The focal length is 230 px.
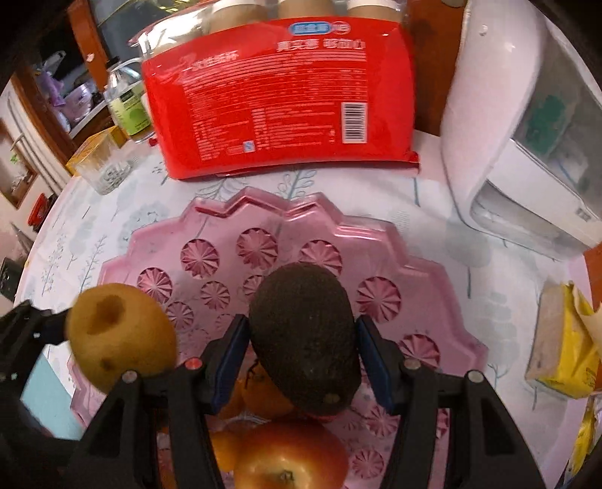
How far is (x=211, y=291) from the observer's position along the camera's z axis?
0.521ft

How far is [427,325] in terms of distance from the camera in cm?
11.2

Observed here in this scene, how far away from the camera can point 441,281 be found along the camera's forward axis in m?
0.106

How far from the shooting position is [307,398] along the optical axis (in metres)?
0.090

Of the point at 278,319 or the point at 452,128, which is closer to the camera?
the point at 278,319

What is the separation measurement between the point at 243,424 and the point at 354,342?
10.4 centimetres

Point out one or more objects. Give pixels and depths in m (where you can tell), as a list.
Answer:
- pear (120, 335): 0.077 m
- red apple (290, 455): 0.082 m
- white appliance (519, 143)
- dark avocado (305, 339): 0.094 m
- glass (105, 169)
- yellow packet (564, 350)

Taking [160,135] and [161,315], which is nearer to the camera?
[161,315]

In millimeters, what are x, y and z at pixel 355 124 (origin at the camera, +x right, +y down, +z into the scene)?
(49, -125, 183)

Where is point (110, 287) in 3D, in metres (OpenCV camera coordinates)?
(-0.101, 0.015, 0.089)

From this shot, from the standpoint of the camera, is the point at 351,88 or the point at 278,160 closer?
the point at 351,88

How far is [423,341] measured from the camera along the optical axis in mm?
113

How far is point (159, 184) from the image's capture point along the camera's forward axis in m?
0.258

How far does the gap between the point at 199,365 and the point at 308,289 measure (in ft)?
0.190

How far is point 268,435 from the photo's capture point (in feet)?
0.308

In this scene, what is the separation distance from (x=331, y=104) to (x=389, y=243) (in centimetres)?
14.0

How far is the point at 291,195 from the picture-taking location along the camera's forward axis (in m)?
0.226

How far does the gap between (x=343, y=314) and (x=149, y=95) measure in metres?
0.272
